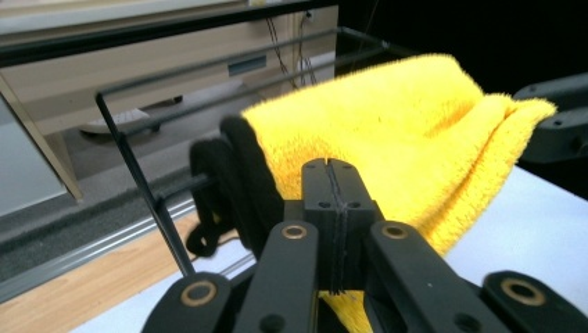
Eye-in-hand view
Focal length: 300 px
- distance from camera to the yellow towel at (x=388, y=146) (inches): 5.9
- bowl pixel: No bowl in this image
